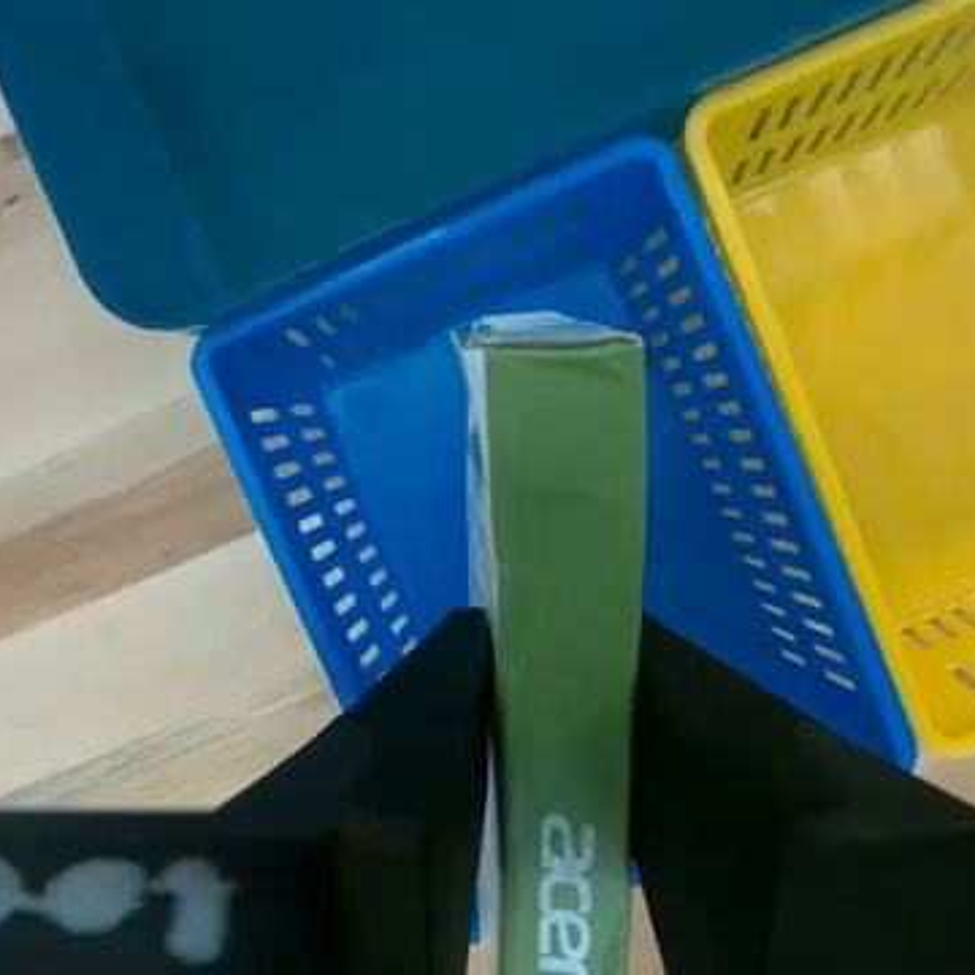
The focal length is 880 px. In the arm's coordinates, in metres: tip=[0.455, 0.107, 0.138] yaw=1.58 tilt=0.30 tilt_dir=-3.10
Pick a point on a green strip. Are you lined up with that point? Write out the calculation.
Green strip: at (556, 545)
Going straight down, the gripper lands at: (556, 648)
Offset right in the picture ~ -0.003 m
Offset up in the picture ~ 0.016 m
Picture right, in the arm's axes = (cos(yaw), sin(yaw)) = (cos(1.58), sin(1.58)) = (-0.009, 1.000)
Picture up, in the arm's axes = (-sin(yaw), cos(yaw)) = (-1.000, -0.009)
Move = offset right * picture right + offset up * picture up = -0.003 * (-0.009, 1.000) + 0.016 * (-1.000, -0.009) = (-0.016, -0.003) m
New position = tip + move = (0.455, 0.107) + (-0.016, -0.003) = (0.439, 0.104) m
Length of the move = sqrt((-0.016)**2 + (-0.003)**2) = 0.016 m
Lined up (within 0.02 m)? 0.016 < 0.02, so yes
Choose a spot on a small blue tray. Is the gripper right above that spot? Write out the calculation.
Small blue tray: at (312, 448)
Going straight down, the gripper lands at: (556, 648)
Offset right in the picture ~ -0.055 m
Offset up in the picture ~ 0.026 m
Picture right, in the arm's axes = (cos(yaw), sin(yaw)) = (cos(1.58), sin(1.58)) = (-0.009, 1.000)
Picture up, in the arm's axes = (-sin(yaw), cos(yaw)) = (-1.000, -0.009)
Move = offset right * picture right + offset up * picture up = -0.055 * (-0.009, 1.000) + 0.026 * (-1.000, -0.009) = (-0.026, -0.055) m
New position = tip + move = (0.455, 0.107) + (-0.026, -0.055) = (0.429, 0.052) m
Length of the move = sqrt((-0.026)**2 + (-0.055)**2) = 0.061 m
Lined up (within 0.02 m)? 0.061 >= 0.02, so no
